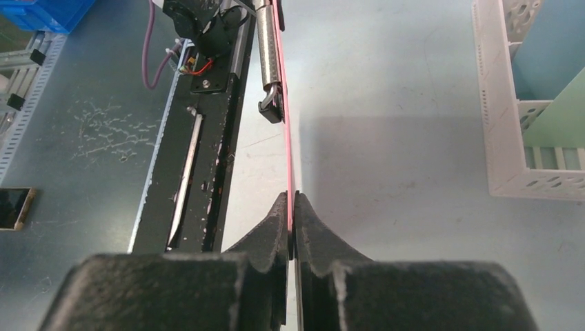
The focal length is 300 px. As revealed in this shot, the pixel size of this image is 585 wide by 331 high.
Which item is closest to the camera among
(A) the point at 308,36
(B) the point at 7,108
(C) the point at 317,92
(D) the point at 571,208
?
(D) the point at 571,208

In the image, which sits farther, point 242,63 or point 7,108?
point 7,108

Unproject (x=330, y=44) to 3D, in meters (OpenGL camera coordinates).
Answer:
(0.063, 0.213, -0.522)

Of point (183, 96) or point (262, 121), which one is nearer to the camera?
point (262, 121)

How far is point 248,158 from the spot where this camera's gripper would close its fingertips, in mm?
337

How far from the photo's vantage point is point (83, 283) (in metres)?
0.032

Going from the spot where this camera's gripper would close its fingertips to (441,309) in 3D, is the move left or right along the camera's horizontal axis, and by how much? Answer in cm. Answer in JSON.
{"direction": "right", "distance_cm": 1.7}

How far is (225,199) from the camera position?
465 millimetres

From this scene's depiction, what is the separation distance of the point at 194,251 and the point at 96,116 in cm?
36.4

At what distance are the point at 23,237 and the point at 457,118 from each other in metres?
0.739

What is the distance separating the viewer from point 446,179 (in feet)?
1.298

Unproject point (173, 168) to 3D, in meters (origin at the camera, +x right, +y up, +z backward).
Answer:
(-0.204, -0.005, -0.497)

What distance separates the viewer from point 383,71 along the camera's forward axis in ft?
1.567

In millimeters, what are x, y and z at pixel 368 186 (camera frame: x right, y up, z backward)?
(103, -29, -416)

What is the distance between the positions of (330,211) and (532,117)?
0.267m

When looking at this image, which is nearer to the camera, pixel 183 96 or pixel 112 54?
pixel 183 96

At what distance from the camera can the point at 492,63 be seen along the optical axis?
15.23 inches

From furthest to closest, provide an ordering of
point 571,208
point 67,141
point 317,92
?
point 67,141 > point 317,92 > point 571,208

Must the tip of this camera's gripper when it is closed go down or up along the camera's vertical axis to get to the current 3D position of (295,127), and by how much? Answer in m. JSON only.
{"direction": "up", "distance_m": 0.078}

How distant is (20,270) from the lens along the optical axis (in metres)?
0.492

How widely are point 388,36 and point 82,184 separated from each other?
0.599m

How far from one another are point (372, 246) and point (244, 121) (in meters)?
0.284

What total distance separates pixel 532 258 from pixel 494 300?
0.414 meters

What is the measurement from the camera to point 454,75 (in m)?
0.448

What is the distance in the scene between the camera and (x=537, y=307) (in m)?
0.325

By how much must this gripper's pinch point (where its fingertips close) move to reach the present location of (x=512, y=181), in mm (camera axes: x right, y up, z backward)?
(240, 0, -173)

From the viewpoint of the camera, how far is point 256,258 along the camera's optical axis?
0.240 ft
